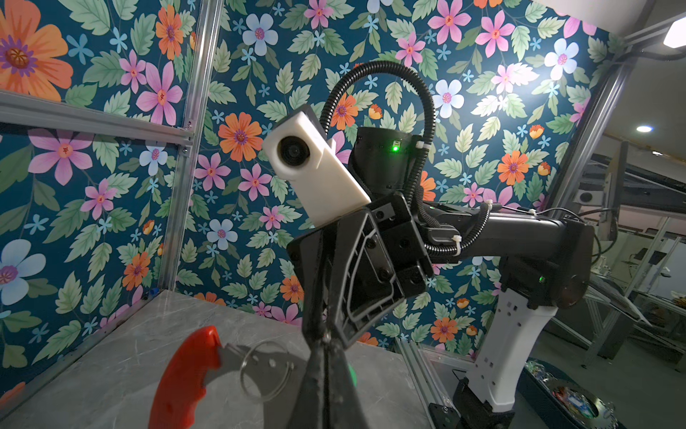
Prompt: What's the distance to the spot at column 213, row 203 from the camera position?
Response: About 68.2 centimeters

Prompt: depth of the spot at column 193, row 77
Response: About 58.8 centimeters

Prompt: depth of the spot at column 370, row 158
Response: About 23.8 centimeters

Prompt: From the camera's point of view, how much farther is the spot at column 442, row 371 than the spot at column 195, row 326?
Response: About 12.2 centimeters

